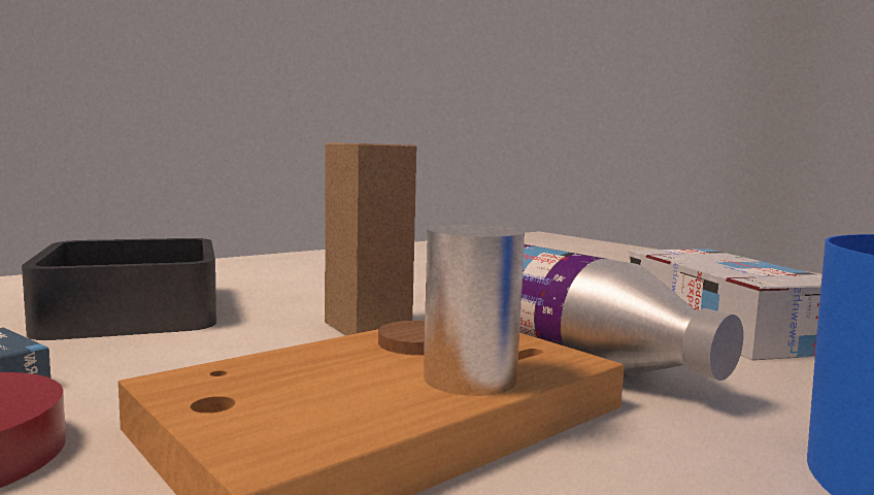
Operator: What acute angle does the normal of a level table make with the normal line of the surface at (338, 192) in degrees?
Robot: ~90 deg.
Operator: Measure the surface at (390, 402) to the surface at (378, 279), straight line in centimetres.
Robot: ~15cm.
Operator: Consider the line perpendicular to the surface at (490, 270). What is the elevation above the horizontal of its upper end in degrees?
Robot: ~0 deg.
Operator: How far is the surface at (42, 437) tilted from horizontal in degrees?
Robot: ~90 deg.
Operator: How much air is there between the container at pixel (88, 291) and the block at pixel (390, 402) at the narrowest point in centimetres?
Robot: ~12cm.
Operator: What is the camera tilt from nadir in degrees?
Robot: ~82 deg.
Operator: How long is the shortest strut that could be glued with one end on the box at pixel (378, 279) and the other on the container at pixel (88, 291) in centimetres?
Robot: ~7cm.
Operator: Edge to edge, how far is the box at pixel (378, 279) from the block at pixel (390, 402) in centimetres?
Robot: ~3cm.
